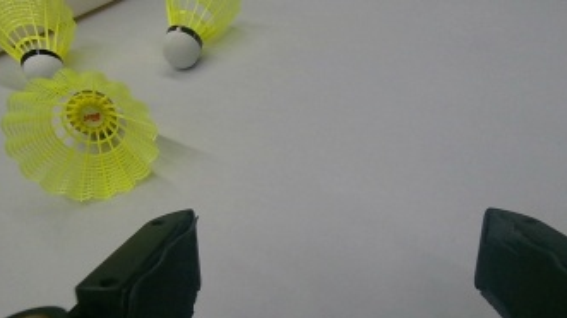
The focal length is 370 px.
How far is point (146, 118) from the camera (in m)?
0.19
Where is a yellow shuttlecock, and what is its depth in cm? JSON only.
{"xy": [81, 132], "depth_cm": 20.3}
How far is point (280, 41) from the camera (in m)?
0.30
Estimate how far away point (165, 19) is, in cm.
35.3
